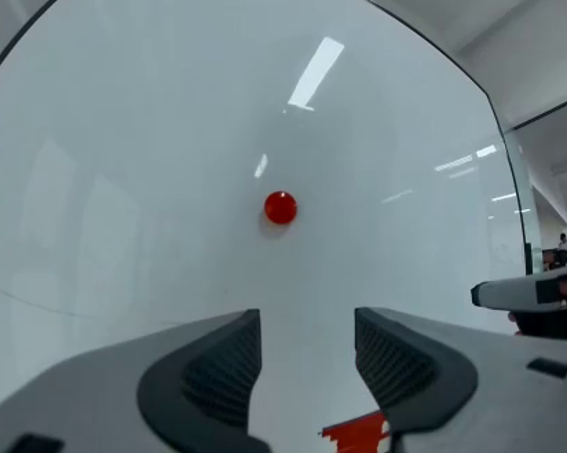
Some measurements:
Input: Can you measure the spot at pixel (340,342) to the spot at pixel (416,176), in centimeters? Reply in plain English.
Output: The distance of the spot at pixel (340,342) from the spot at pixel (416,176) is about 23.9 centimeters.
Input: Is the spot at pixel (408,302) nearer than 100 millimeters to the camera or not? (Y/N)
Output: N.
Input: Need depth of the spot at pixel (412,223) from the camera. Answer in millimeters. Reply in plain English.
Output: The spot at pixel (412,223) sits 242 millimeters from the camera.
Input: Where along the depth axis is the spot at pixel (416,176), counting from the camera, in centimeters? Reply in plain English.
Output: The spot at pixel (416,176) lies at roughly 25.6 centimeters from the camera.
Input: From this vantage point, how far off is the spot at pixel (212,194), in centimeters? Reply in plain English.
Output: The depth of the spot at pixel (212,194) is 18.1 centimeters.
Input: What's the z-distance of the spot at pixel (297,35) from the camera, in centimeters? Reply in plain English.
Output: The camera is separated from the spot at pixel (297,35) by 23.5 centimeters.
